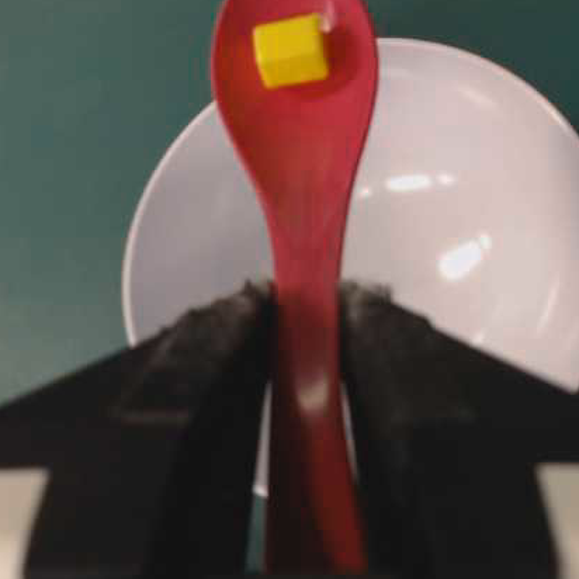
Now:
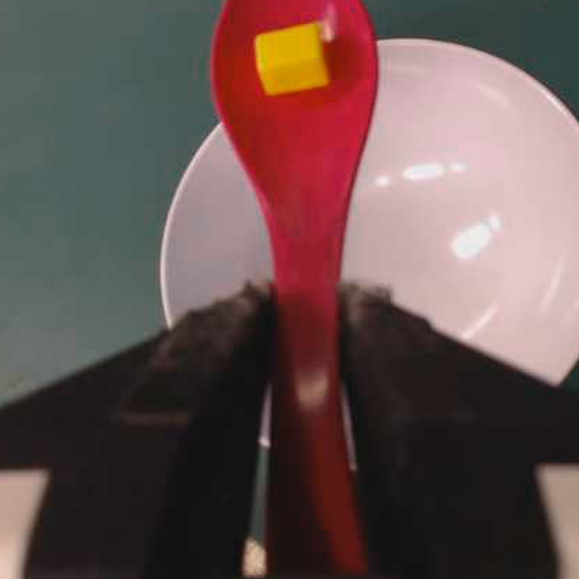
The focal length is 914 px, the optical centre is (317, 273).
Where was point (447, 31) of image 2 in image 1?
[434, 30]
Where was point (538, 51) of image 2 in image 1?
[530, 53]
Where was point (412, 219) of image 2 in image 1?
[397, 231]
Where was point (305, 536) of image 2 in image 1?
moved
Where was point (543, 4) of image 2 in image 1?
[535, 4]
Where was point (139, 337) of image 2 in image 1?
[106, 354]
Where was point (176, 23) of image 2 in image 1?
[146, 17]
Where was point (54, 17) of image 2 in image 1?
[16, 9]
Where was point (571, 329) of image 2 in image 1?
[568, 356]
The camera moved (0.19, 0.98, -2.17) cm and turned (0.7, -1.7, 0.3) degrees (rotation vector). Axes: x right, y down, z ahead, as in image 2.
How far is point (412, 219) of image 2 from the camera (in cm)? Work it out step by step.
In image 1: (397, 231)
Lens distortion: small
With the camera's turn undone = (397, 231) rotated by (-0.7, 1.7, -0.3) degrees = (424, 242)
Parallax in y = 242 - 219 = 23 px
Pixels from centre = 242 - 273 = -31 px
Depth = (focal length · move down - pixels from centre · move ahead) / parallax = (914 · 0.98 - (-31) · (-2.17)) / 23 = (895.72 - 67.27) / 23 = 828.45 / 23 = 36.0 cm
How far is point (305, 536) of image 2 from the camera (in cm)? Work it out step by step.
In image 1: it moved, so can't triangulate
Depth ≈ 15.1 cm
